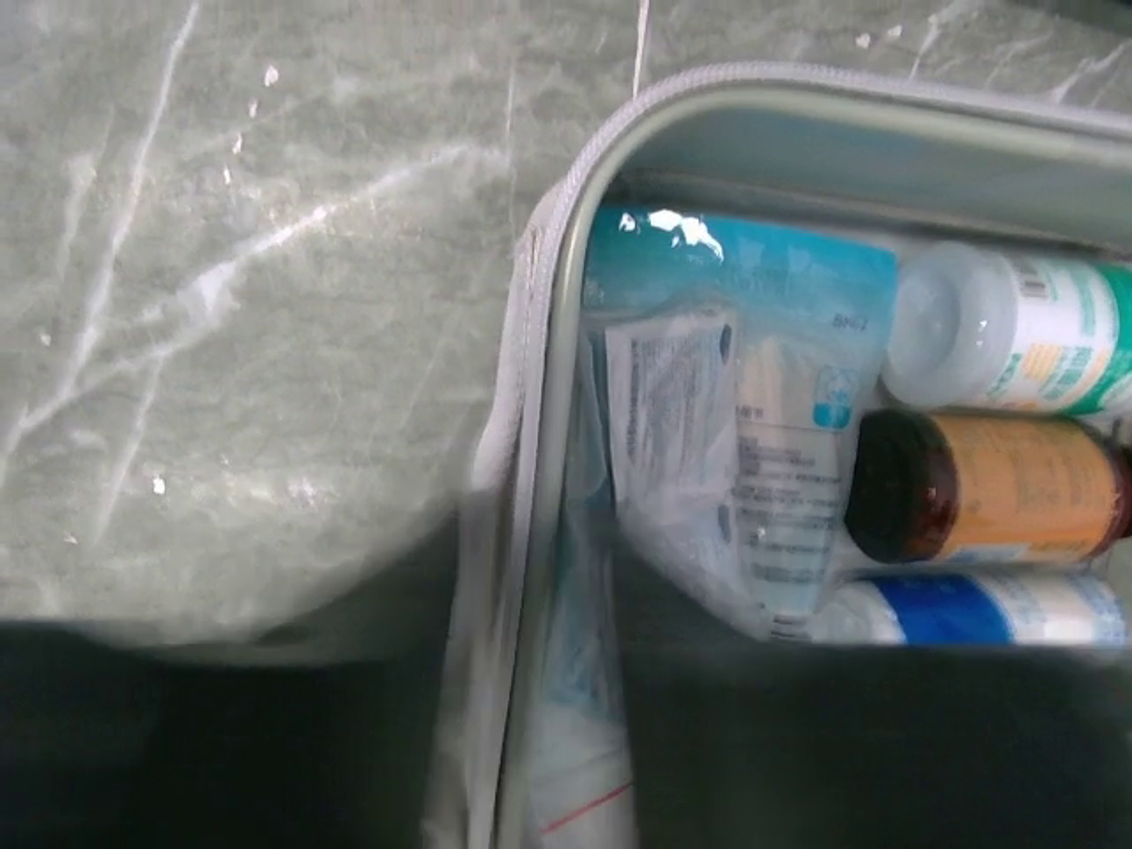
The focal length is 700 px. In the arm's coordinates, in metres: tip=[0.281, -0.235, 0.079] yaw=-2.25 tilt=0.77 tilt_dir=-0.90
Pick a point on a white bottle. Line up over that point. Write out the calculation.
White bottle: at (996, 331)
Where the gripper would land: (536, 511)
Gap right in the picture ~ 0.122 m
Gap up in the picture ~ 0.040 m
Picture right, in the arm's axes = (cos(yaw), sin(yaw)) = (cos(-2.25), sin(-2.25)) = (-0.628, -0.778)
Picture up, in the arm's axes = (-sin(yaw), cos(yaw)) = (0.778, -0.628)
Move = gap right * picture right + gap up * picture up = 0.122 * (-0.628, -0.778) + 0.040 * (0.778, -0.628) = (-0.045, -0.120) m
Goal = tip + move = (0.281, -0.235) + (-0.045, -0.120) = (0.236, -0.355) m
Distance to move = sqrt((-0.045)**2 + (-0.120)**2) = 0.128 m
Lined up to begin with (within 0.02 m)? 0.128 >= 0.02, so no
